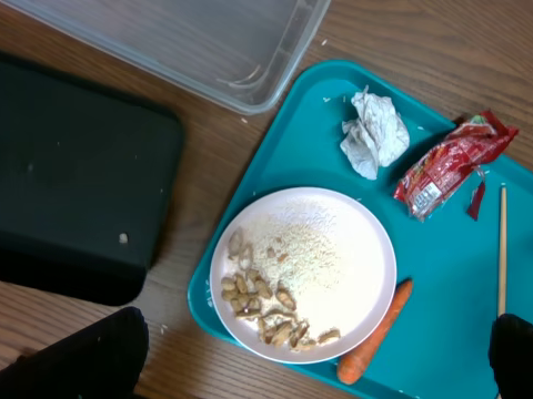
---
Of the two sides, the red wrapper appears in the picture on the right.
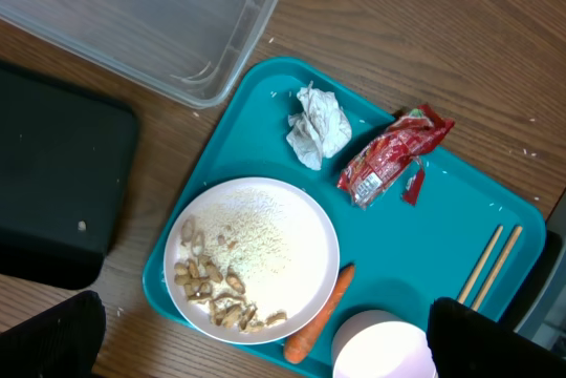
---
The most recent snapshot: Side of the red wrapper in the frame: right.
